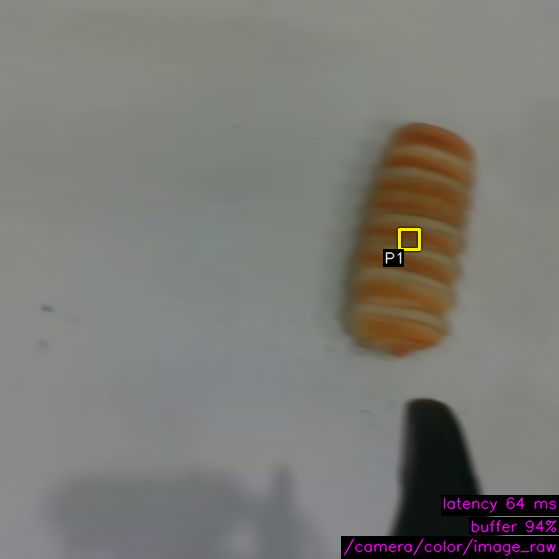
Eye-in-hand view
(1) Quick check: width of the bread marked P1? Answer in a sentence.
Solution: The estimated width of the bread marked P1 is 0.065 meters.
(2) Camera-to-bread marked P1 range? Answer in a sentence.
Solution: The estimated depth of the bread marked P1 from the camera is 0.416 meters.
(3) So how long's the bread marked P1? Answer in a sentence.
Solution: The true length of the bread marked P1, not its pixel size, is 0.147 meters.
